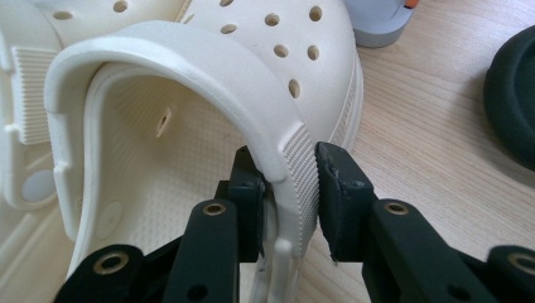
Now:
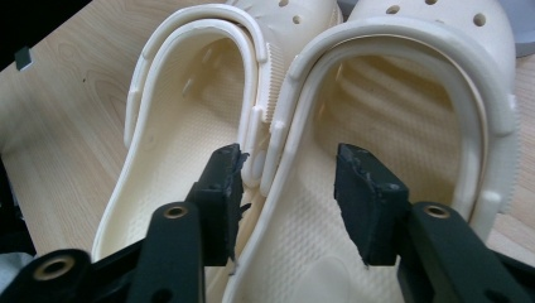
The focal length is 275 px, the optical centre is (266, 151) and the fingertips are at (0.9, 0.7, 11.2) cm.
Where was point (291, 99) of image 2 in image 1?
[65, 135]
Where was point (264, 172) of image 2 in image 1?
[64, 220]
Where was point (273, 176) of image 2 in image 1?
[77, 222]
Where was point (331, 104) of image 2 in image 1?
[182, 110]
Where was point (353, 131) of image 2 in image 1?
[207, 141]
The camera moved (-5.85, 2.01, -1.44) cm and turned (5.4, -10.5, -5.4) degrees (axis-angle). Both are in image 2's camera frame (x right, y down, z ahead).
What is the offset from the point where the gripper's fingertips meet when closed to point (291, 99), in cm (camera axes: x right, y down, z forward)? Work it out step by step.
Match in image 1: (65, 135)
Lens distortion: small
With the camera's turn undone = (65, 135) rotated by (-5.4, 10.5, 5.4) degrees = (135, 147)
Parallax in x = 135 − 291 = -156 px
Pixels from centre = 135 − 266 = -131 px
Depth = (focal length × move right − pixels from centre × move ahead) / parallax = (275 × (-5.85) − (-131) × (-1.44)) / (-156) = (-1608.75 − 188.64) / (-156) = -1797.39 / (-156) = 11.5 cm
Right of the camera = (x − centre x) × depth / focal length = (291 − 266) × 11.5 / 275 = 1.0 cm
Down from the camera = (y − centre y) × depth / focal length = (99 − 151) × 11.5 / 275 = -2.2 cm
Offset = (right, down, depth) − fingertips = (1.0, -2.2, 11.5) − (0.9, 0.7, 11.2) = (0.1, -2.9, 0.3) cm
If I closed now, would that point be between the fingertips? no
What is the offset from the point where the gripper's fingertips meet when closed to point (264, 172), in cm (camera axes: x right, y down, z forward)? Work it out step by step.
Match in image 1: (64, 220)
Lens distortion: small
With the camera's turn undone = (64, 220) rotated by (-5.4, 10.5, 5.4) degrees = (123, 223)
Parallax in x = 123 − 264 = -141 px
Pixels from centre = 123 − 266 = -143 px
Depth = (focal length × move right − pixels from centre × move ahead) / parallax = (275 × (-5.85) − (-143) × (-1.44)) / (-141) = (-1608.75 − 205.92) / (-141) = -1814.67 / (-141) = 12.9 cm
Right of the camera = (x − centre x) × depth / focal length = (264 − 266) × 12.9 / 275 = -0.1 cm
Down from the camera = (y − centre y) × depth / focal length = (172 − 151) × 12.9 / 275 = 1.0 cm
Offset = (right, down, depth) − fingertips = (-0.1, 1.0, 12.9) − (0.9, 0.7, 11.2) = (-1.0, 0.3, 1.7) cm
If I closed now, would that point be between the fingertips? maybe
